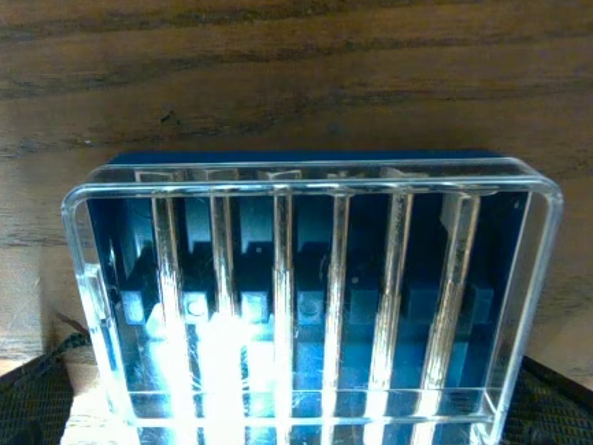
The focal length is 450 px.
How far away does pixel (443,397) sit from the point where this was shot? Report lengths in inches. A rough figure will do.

3 in

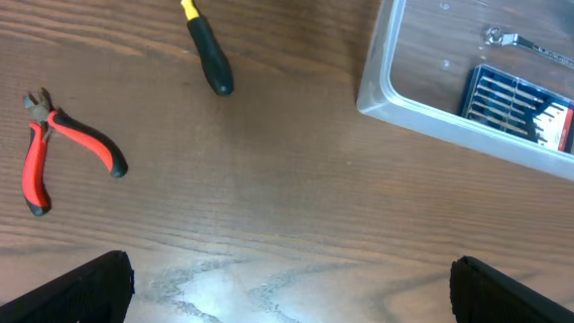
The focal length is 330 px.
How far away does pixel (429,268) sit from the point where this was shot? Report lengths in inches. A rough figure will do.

13 in

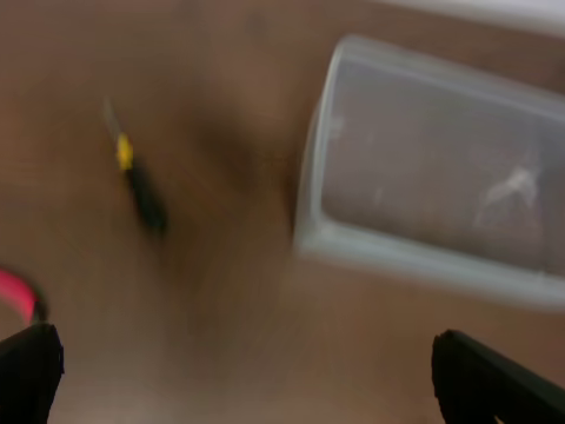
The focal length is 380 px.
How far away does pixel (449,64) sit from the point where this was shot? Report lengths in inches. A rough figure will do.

20 in

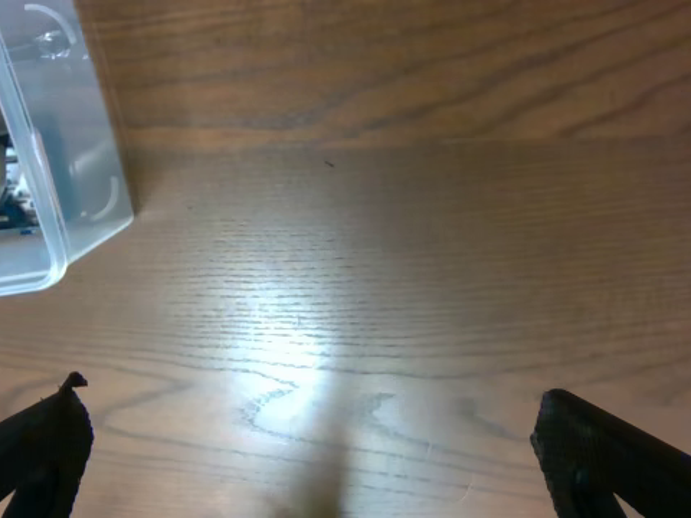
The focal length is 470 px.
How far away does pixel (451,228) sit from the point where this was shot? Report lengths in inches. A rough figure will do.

12 in

